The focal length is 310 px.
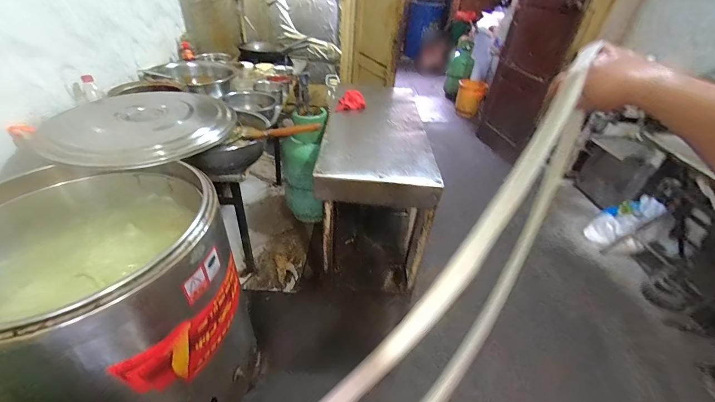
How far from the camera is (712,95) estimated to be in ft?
0.953

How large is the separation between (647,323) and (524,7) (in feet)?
7.166

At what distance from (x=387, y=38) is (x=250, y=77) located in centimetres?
107.2

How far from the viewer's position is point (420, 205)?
1.180m

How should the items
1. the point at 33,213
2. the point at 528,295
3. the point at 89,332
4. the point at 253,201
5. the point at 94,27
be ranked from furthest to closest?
the point at 253,201
the point at 528,295
the point at 94,27
the point at 33,213
the point at 89,332

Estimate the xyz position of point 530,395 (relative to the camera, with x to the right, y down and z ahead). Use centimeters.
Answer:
(65.8, 73.7, 118.8)

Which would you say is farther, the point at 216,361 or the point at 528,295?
the point at 528,295

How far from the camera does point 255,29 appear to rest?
248.8cm

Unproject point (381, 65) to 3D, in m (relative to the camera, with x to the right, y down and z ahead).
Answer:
(0.185, -1.058, 2.450)

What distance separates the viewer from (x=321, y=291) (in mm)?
1501

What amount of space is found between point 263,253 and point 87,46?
3.556 ft

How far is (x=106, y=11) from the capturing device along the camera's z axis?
114.8 cm

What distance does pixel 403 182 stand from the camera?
109.5cm

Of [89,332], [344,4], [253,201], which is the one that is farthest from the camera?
[344,4]

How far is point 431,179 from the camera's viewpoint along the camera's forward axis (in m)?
1.116

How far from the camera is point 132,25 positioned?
4.177 feet

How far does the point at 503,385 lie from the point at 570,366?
0.424 m

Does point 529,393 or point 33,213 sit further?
point 529,393

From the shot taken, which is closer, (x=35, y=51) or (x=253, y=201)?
(x=35, y=51)

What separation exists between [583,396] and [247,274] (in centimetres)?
149.5

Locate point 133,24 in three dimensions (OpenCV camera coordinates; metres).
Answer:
(-0.918, -0.726, 1.285)

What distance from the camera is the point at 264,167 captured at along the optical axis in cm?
231.8

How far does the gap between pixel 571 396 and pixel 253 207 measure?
172.2 centimetres
